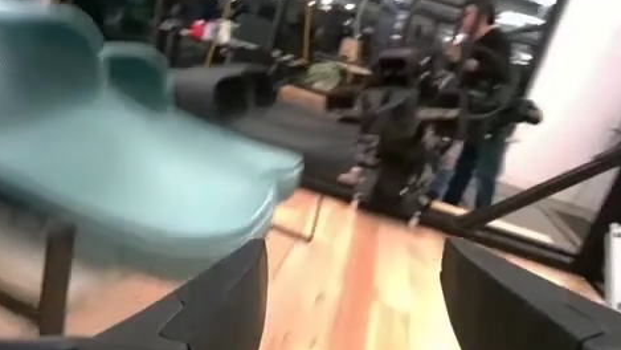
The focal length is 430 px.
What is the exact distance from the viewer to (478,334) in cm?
8.5

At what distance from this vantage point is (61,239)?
148 mm

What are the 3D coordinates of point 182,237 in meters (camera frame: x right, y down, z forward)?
(-0.051, 0.025, 0.170)

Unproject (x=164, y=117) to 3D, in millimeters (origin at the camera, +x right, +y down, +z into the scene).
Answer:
(-106, -42, 316)

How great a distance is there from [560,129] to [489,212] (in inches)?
183.95

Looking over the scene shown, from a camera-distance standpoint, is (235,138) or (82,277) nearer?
(82,277)

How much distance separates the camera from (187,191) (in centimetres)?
19.9

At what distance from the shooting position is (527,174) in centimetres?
484.8

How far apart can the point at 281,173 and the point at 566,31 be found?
521.5 cm

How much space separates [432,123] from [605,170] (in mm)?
340

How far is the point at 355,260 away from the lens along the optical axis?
0.57 metres

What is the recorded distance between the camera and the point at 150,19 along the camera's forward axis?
482.8 cm

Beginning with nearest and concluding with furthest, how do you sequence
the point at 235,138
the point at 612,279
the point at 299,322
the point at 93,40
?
the point at 93,40 → the point at 235,138 → the point at 299,322 → the point at 612,279

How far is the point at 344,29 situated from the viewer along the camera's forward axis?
455.6 centimetres

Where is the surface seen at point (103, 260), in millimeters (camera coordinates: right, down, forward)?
(-85, 35, 176)

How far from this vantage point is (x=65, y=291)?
0.16 m

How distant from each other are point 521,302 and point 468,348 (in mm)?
25

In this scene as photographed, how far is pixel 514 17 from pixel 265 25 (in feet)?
9.12

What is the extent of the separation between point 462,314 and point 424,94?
52.5 cm

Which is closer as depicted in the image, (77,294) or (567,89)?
(77,294)

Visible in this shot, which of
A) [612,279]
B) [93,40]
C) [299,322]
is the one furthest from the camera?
[612,279]

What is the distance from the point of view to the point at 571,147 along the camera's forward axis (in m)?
4.72

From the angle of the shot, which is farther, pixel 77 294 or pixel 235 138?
pixel 235 138
